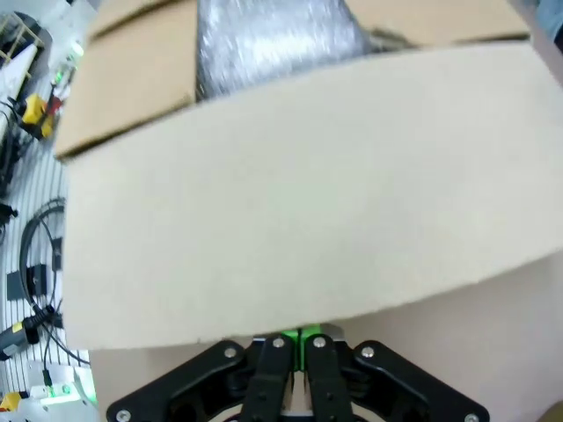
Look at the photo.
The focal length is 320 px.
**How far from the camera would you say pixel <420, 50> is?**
15.2 centimeters.

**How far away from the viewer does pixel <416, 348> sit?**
20.7 centimeters.

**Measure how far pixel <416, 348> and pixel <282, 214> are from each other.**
15.4 centimeters.

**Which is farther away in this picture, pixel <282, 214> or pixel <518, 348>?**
Pixel <518, 348>.

